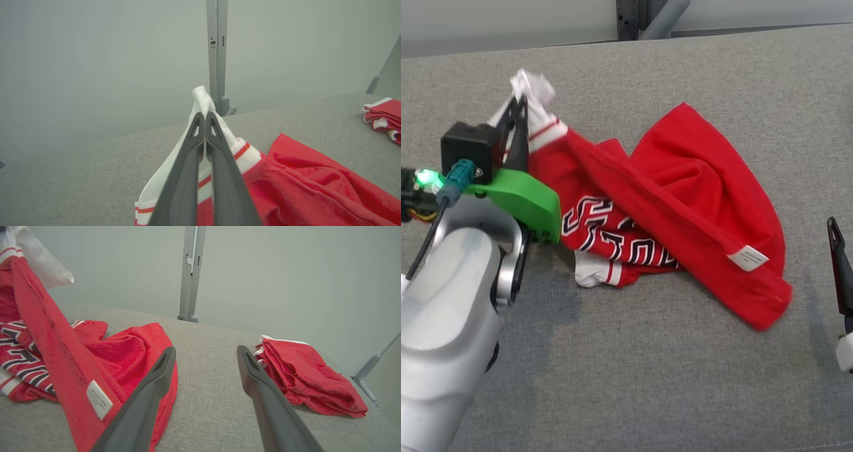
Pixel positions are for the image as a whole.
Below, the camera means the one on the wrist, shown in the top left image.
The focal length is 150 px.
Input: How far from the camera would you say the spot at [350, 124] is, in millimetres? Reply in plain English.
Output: Looking through the camera, the spot at [350, 124] is about 329 millimetres away.
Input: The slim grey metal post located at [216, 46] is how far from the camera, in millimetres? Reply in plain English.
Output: In camera coordinates, the slim grey metal post located at [216, 46] has a depth of 585 millimetres.
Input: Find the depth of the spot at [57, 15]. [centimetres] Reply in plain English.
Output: The spot at [57, 15] appears at a camera distance of 42.1 centimetres.
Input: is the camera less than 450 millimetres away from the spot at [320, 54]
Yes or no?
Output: no
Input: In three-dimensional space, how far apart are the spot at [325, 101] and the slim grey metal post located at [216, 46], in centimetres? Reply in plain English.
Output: A straight line from the spot at [325, 101] to the slim grey metal post located at [216, 46] would be 39.6 centimetres long.
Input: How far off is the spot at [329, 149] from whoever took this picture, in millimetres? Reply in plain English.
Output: The distance from the camera to the spot at [329, 149] is 272 millimetres.
